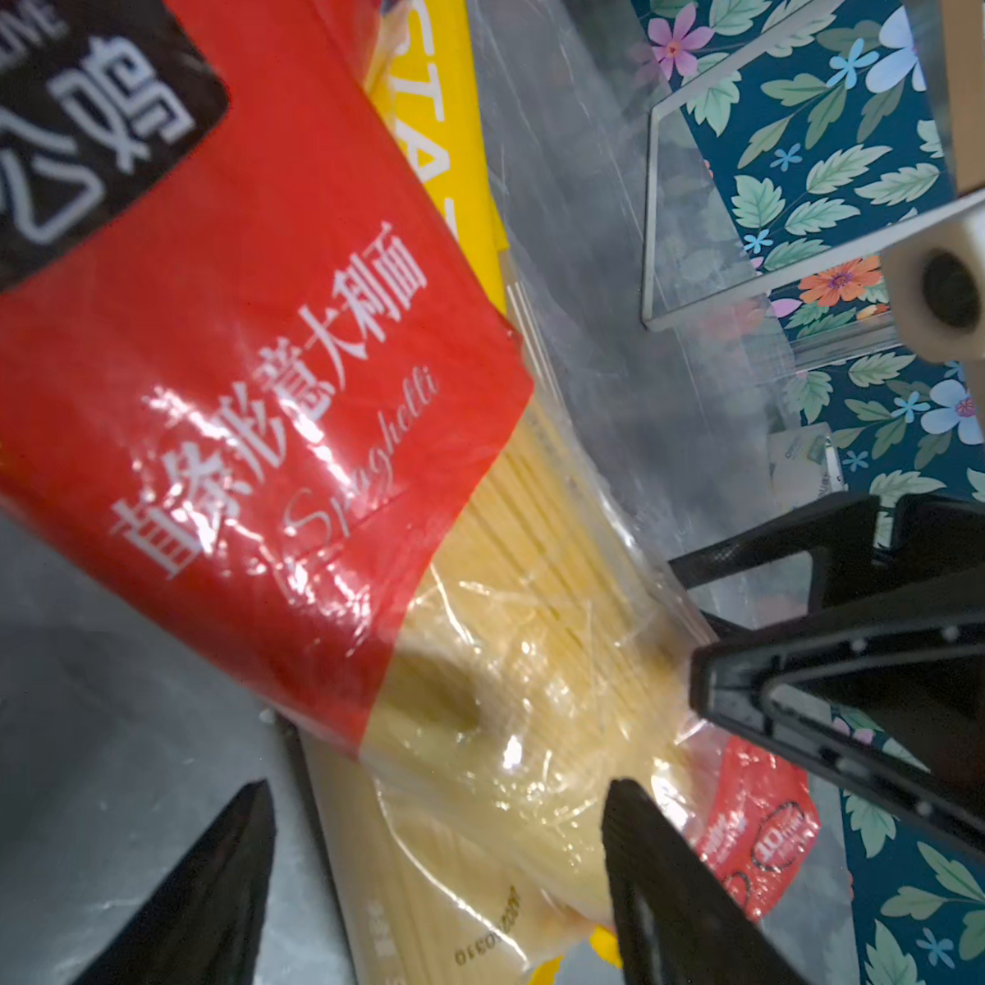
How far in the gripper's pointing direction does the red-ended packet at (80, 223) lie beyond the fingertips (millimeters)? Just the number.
8
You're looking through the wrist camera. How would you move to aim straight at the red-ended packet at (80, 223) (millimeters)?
left by 40, then up by 86
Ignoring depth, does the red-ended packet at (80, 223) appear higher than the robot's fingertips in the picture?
yes
